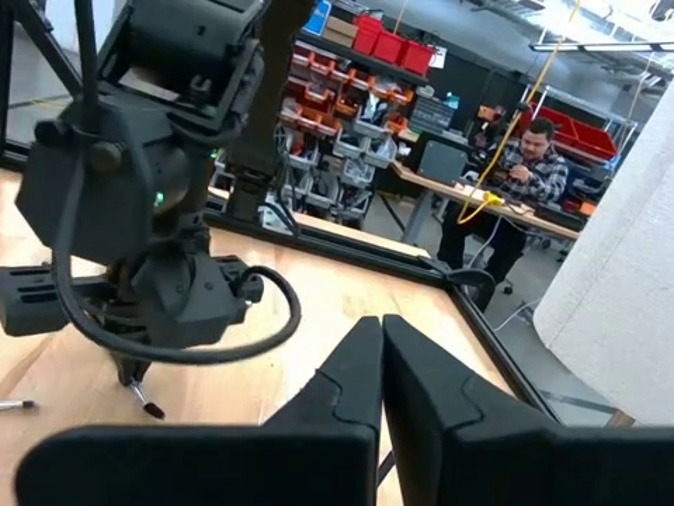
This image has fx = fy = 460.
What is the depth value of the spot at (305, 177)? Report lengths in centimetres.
About 227cm
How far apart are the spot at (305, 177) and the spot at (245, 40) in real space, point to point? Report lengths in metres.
About 2.03m
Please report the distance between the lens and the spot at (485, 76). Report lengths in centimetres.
About 398cm
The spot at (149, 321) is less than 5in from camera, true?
No
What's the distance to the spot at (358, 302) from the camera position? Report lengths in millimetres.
About 611mm
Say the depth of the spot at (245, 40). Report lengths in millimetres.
About 261mm
